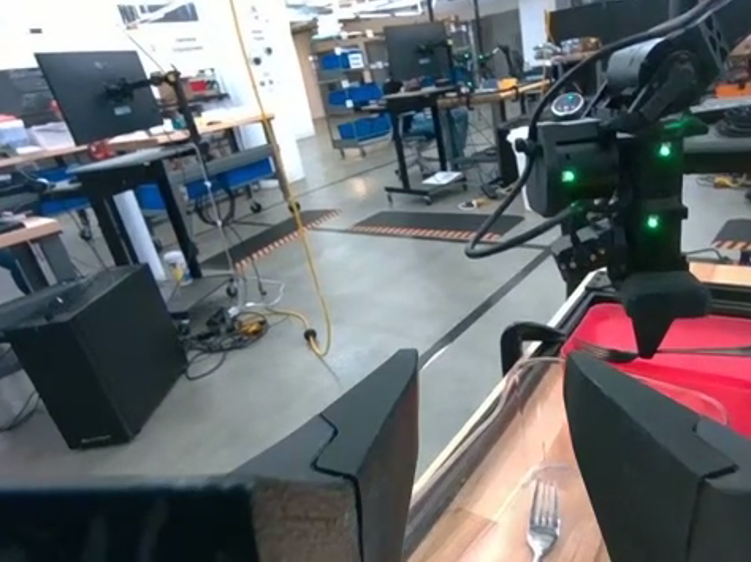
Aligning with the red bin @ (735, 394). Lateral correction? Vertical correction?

right 23.4 cm / down 18.2 cm

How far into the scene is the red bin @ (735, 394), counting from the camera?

about 43.1 cm

